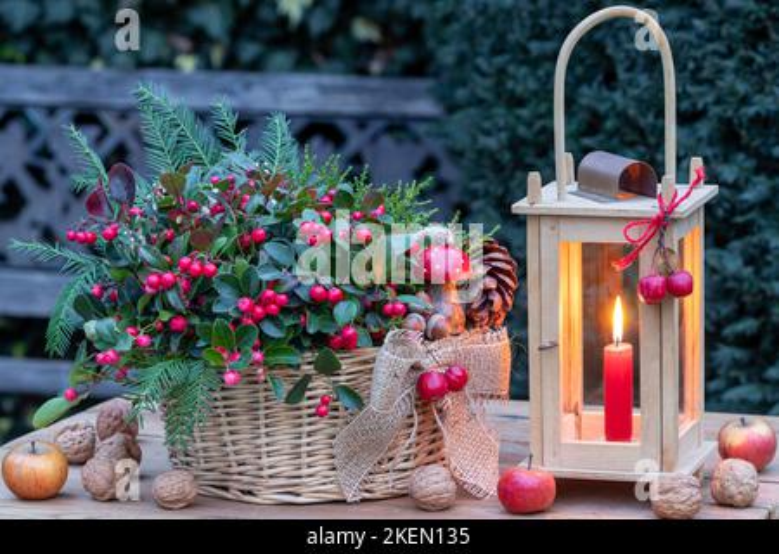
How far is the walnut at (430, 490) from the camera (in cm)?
316.2
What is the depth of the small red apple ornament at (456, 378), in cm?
318.1
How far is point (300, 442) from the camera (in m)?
3.210
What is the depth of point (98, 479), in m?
3.254
